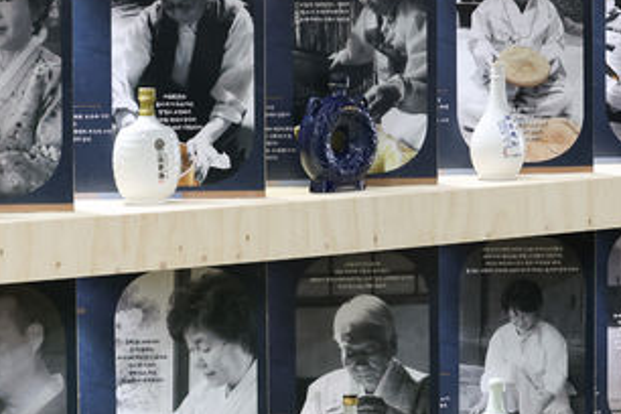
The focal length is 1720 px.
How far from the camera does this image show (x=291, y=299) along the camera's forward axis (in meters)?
3.01

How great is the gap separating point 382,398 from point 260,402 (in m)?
0.25

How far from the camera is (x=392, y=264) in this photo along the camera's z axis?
120 inches

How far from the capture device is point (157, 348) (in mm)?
2870

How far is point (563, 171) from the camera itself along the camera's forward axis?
10.4 feet

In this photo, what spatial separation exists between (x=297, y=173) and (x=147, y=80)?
1.02 feet

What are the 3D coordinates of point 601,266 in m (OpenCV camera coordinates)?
(0.55, 0.11, 3.24)

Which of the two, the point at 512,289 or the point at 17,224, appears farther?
the point at 512,289

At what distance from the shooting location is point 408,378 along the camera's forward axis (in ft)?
10.1

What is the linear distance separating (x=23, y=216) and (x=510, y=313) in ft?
3.21

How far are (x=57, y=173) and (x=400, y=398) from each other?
0.75m

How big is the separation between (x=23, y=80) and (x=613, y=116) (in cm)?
116

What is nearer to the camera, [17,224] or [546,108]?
[17,224]

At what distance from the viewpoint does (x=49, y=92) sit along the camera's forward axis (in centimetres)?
275

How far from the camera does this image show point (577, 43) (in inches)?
125

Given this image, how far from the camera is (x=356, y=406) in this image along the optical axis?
299 centimetres

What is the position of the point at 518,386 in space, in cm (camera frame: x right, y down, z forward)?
(38, 33, 319)

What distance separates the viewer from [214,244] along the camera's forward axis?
2.71m

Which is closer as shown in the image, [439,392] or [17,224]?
[17,224]

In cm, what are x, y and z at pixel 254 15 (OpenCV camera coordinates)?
(-9, -32, 285)

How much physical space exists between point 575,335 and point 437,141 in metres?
0.46
